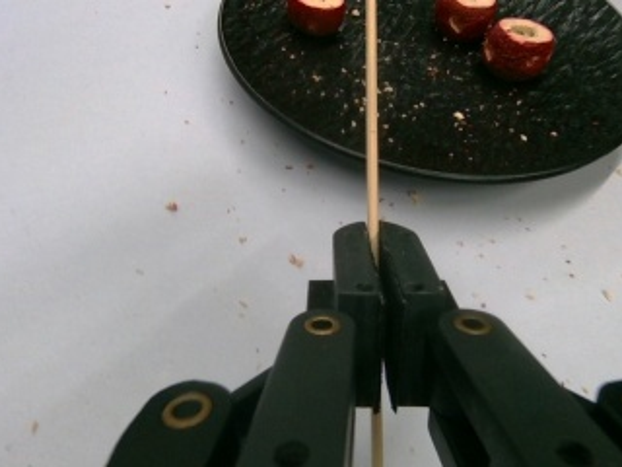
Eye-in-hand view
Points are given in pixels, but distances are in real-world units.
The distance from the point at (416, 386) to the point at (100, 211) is 6 inches.
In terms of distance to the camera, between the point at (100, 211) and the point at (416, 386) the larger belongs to the point at (100, 211).
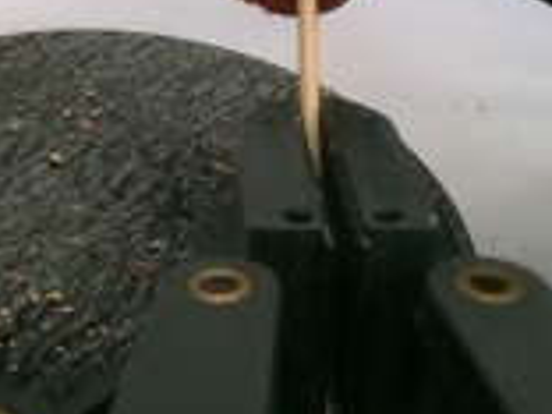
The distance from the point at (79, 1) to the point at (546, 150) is 9 inches.
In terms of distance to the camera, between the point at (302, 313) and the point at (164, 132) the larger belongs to the point at (164, 132).
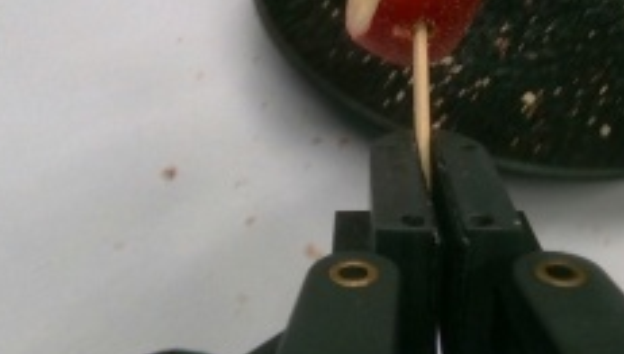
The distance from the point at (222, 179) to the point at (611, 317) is 6 inches.
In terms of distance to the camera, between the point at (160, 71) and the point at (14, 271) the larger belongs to the point at (160, 71).
